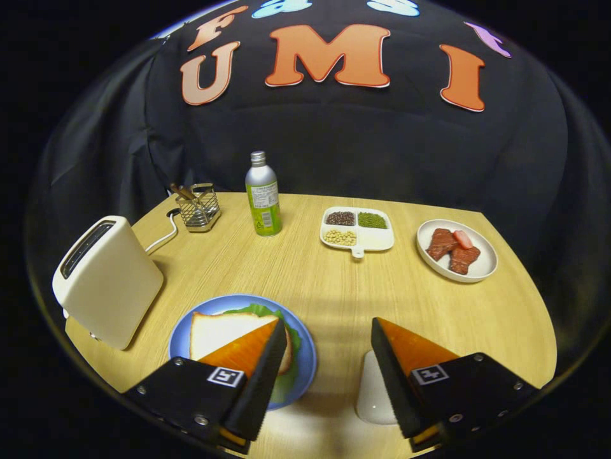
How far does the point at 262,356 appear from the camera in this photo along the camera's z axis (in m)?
0.090

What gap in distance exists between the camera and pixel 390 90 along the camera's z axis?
1.379 feet

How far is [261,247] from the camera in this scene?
0.434 meters

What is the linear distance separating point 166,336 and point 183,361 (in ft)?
0.887

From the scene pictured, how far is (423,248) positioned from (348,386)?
0.337m

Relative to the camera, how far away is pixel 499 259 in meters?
0.334

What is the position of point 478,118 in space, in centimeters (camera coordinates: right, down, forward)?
(50.2, -39.9, 36.9)

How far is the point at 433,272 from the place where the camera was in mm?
338

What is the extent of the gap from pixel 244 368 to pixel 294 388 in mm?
164

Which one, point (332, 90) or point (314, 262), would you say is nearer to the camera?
point (314, 262)

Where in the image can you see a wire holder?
(198, 208)

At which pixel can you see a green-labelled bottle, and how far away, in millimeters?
[263,203], 411 millimeters

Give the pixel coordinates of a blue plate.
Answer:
[186, 327]

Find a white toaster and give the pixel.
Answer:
[106, 280]

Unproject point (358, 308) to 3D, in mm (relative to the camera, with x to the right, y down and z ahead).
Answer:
(79, 140, 295)

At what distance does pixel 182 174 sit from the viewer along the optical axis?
2.883 ft

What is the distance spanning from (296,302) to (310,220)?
26.0 cm

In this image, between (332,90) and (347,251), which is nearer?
(347,251)

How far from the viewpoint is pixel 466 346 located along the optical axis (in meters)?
0.194

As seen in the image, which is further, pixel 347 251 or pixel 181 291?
pixel 347 251

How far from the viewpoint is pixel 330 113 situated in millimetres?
519
